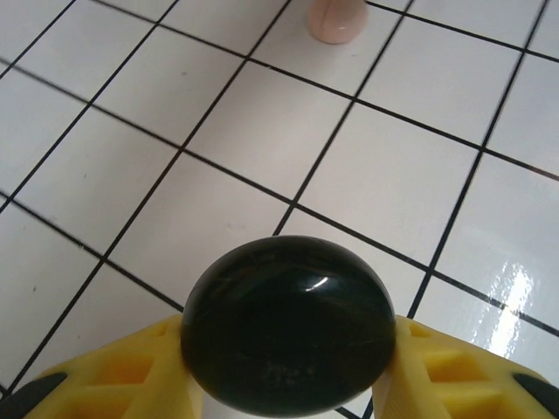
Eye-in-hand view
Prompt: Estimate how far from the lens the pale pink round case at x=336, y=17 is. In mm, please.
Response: about 276 millimeters

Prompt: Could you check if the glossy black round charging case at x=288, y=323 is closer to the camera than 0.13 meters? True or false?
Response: true

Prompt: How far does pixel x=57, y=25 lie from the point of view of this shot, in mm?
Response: about 333 millimeters

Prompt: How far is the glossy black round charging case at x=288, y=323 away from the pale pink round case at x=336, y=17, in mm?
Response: about 278 millimeters

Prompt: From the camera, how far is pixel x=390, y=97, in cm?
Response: about 26.9 centimeters

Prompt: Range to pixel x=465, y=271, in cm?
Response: about 21.9 centimeters

